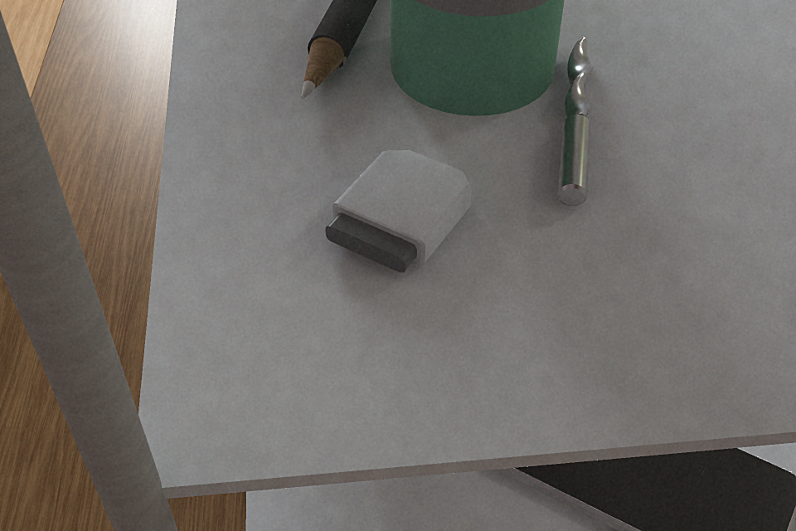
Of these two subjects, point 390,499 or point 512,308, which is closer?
point 512,308

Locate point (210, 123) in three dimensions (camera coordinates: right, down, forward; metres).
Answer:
(-0.065, -0.049, 0.342)

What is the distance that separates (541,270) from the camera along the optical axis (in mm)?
295

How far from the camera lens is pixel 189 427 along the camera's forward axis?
10.16 inches

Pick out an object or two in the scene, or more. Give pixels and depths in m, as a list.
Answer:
- plug [400, 209]: 0.298 m

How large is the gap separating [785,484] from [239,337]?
349 millimetres

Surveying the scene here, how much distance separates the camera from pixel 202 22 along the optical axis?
0.384m

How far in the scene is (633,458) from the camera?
1.711ft

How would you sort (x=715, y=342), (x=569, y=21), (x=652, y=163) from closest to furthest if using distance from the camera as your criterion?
(x=715, y=342) → (x=652, y=163) → (x=569, y=21)

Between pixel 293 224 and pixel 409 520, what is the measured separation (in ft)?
0.810

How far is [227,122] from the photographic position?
34.3cm

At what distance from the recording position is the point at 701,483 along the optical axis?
20.14 inches

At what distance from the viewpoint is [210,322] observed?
0.926ft

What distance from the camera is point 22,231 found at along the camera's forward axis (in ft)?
0.555

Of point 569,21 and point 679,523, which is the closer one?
point 569,21

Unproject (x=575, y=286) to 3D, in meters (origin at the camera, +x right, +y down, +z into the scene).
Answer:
(0.052, 0.006, 0.291)

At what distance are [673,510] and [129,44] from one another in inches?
21.74

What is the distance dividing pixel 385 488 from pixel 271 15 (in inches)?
10.03
